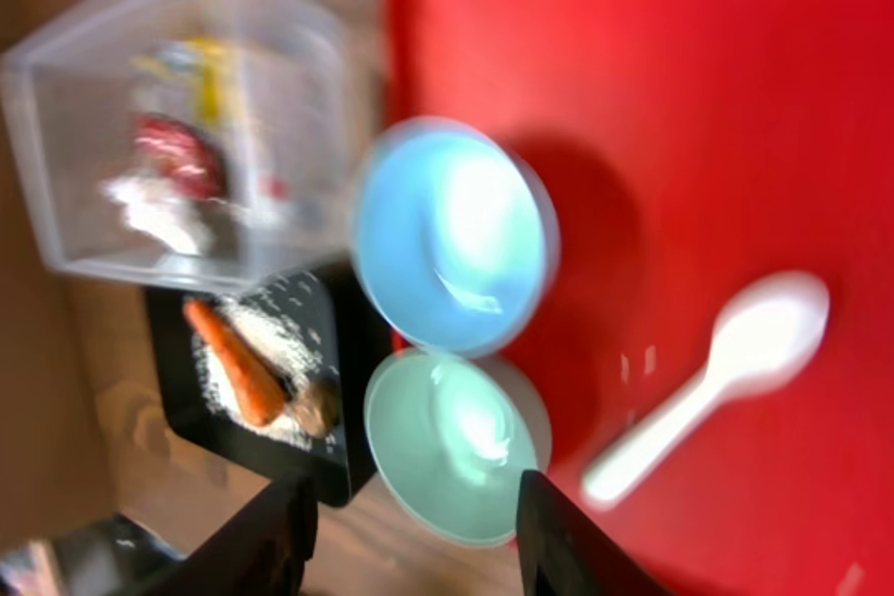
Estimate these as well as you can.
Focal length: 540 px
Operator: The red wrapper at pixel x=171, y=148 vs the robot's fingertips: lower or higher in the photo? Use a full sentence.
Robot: In the photo, the red wrapper at pixel x=171, y=148 appears higher than the robot's fingertips.
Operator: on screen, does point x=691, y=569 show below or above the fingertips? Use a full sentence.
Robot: In the photo, point x=691, y=569 is below the fingertips.
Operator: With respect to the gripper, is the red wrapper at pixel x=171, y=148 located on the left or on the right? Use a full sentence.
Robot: In the photo, the red wrapper at pixel x=171, y=148 is found to the left of the gripper.
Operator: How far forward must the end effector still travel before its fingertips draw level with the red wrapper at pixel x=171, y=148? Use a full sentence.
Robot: Ignoring sideways offset, the red wrapper at pixel x=171, y=148 is ahead of the fingertips along the approach axis by 15.6 in.
